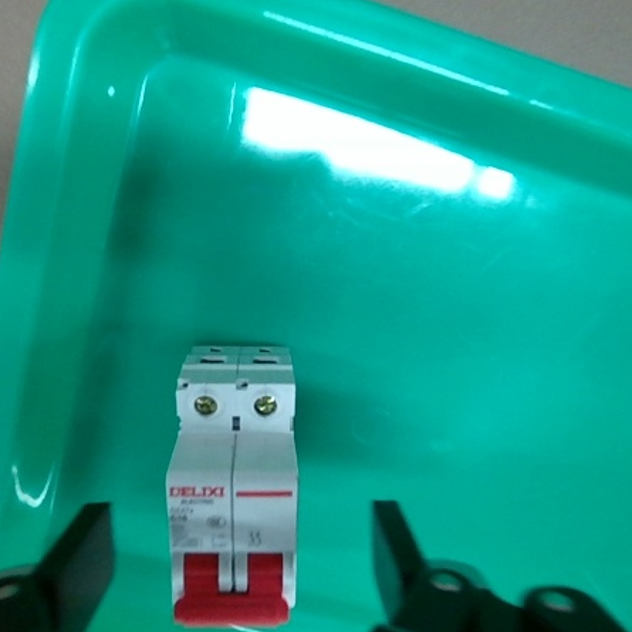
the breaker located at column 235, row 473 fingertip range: 25 mm
